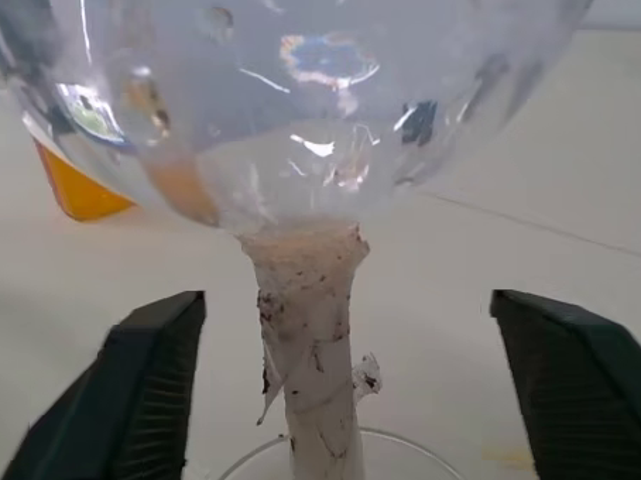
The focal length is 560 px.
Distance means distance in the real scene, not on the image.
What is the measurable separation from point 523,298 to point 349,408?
0.114 ft

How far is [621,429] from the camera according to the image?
0.06 metres

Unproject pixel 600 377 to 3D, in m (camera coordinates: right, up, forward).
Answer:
(0.034, -0.017, 0.069)

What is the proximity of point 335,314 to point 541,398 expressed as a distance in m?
0.03

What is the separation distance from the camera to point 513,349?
0.311ft

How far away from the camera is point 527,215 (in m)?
0.24

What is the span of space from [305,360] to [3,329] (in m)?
0.16

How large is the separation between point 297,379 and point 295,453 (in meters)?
0.02

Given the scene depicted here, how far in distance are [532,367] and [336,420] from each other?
1.30 inches

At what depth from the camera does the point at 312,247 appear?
82 mm

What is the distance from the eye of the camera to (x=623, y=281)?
0.638 feet

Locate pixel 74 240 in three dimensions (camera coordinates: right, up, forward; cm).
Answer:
(-11.9, 0.0, 26.4)

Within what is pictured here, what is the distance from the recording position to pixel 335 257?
8.4 centimetres

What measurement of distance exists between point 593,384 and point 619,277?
0.14 m

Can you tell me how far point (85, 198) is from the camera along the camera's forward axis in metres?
0.27

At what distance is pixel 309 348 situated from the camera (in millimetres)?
88

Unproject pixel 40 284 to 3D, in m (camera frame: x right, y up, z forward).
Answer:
(-0.119, -0.019, 0.230)

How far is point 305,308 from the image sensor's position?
86mm
